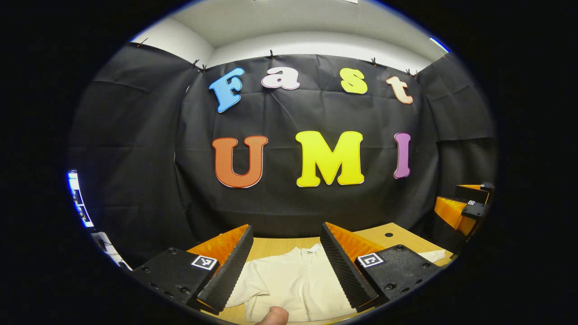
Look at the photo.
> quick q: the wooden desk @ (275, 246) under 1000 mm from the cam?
yes
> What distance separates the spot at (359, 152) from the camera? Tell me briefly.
Roughly 691 mm from the viewpoint.
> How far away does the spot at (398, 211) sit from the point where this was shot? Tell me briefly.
Roughly 694 mm.
